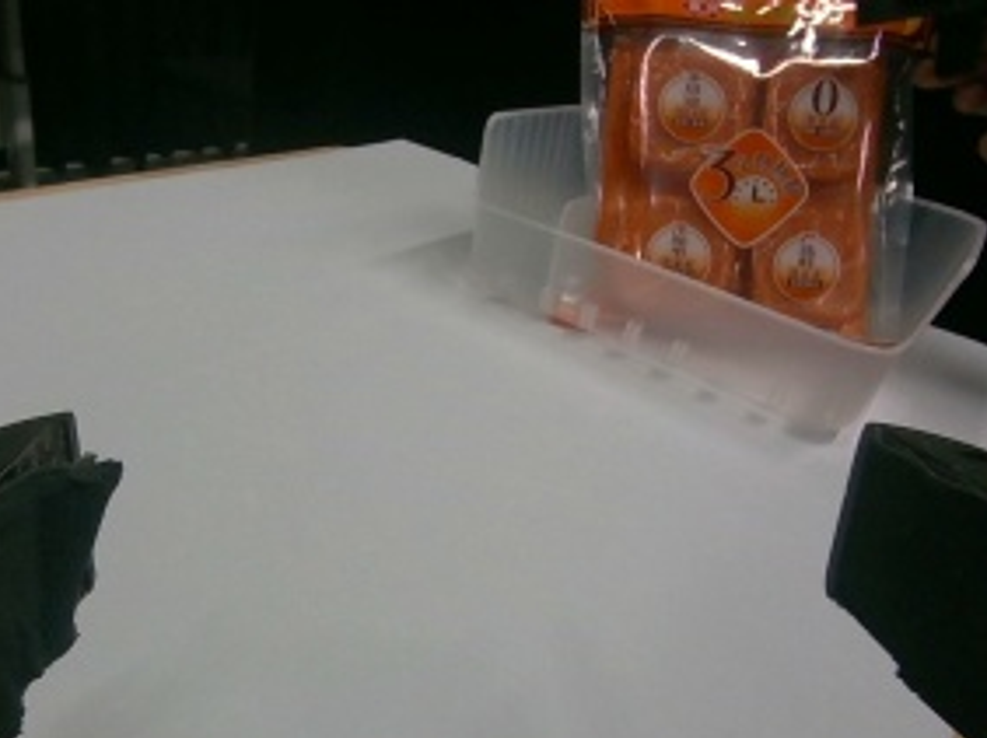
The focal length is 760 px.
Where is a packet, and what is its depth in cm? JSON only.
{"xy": [747, 92], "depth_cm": 38.2}
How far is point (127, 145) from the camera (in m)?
2.45
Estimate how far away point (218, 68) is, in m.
1.79
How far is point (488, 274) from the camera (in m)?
0.43
